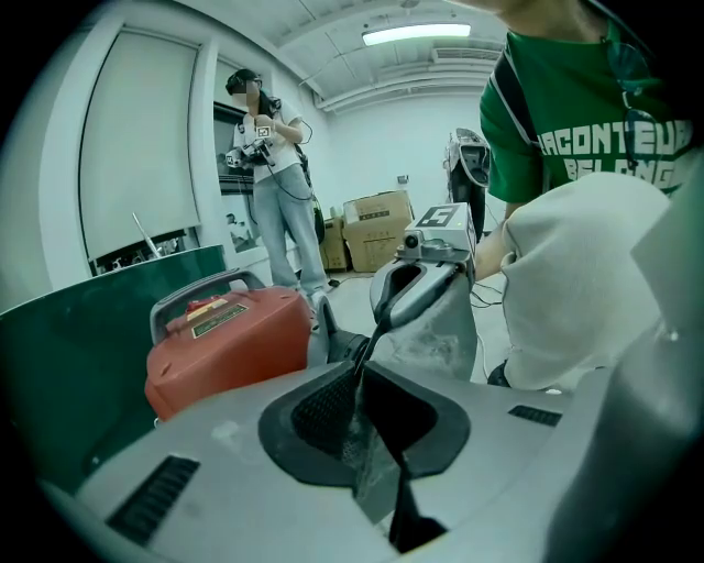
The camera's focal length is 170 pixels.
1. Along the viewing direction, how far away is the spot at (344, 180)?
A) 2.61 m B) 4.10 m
A
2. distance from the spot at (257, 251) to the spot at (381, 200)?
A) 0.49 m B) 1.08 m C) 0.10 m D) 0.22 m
B
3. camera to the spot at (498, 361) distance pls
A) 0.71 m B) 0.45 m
B
